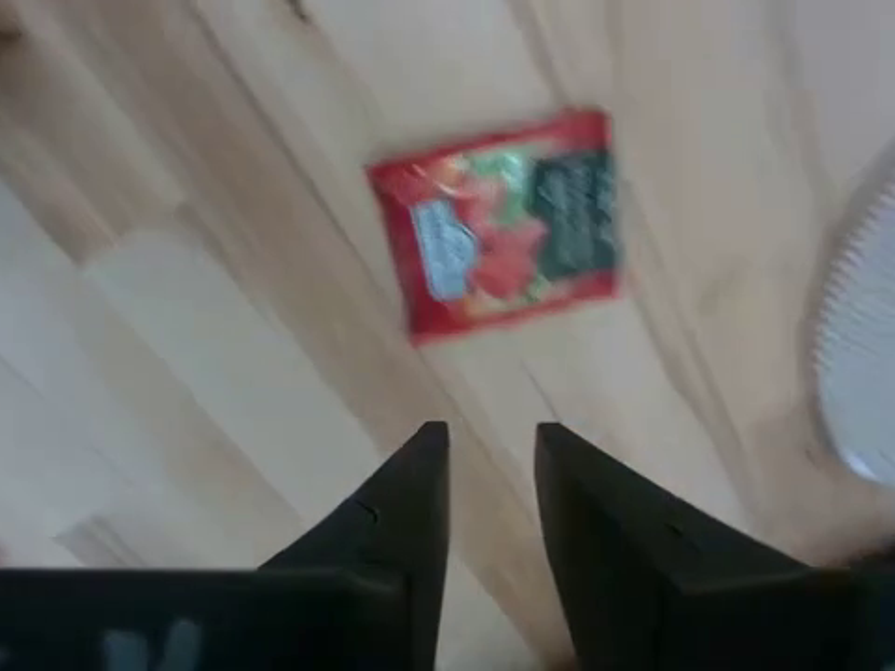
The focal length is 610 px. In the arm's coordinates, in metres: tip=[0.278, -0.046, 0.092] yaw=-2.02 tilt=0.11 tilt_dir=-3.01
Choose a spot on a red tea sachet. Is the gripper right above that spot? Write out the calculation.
Red tea sachet: pixel (496, 204)
Spot straight below the gripper: (448, 259)
Gap right in the picture: about 0.016 m
Gap up in the picture: about 0.018 m
Picture right, in the arm's axes = (cos(yaw), sin(yaw)) = (cos(-2.02), sin(-2.02)) = (-0.434, -0.901)
Picture up, in the arm's axes = (-sin(yaw), cos(yaw)) = (0.901, -0.434)
Move = gap right * picture right + gap up * picture up = 0.016 * (-0.434, -0.901) + 0.018 * (0.901, -0.434) = (0.009, -0.022) m
New position = tip + move = (0.278, -0.046) + (0.009, -0.022) = (0.287, -0.068) m
Length of the move = sqrt(0.009^2 + (-0.022)^2) = 0.024 m
Lined up (within 0.02 m)? 0.024 >= 0.02, so no
